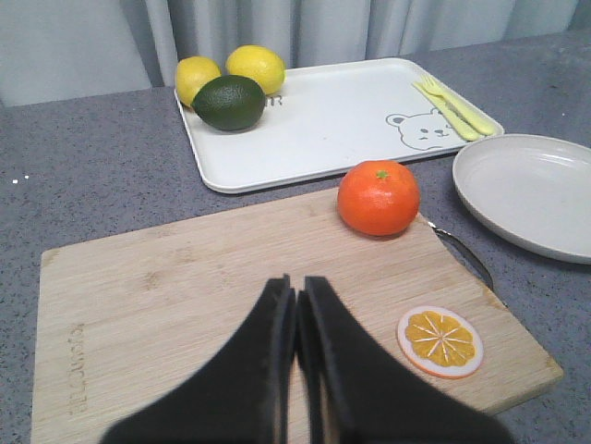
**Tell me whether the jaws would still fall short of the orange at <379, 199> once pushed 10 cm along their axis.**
Yes

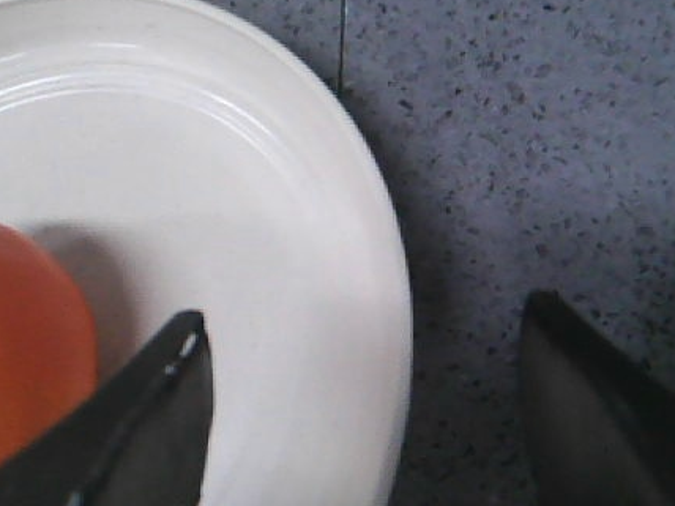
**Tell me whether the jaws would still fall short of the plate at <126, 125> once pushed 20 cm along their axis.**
No

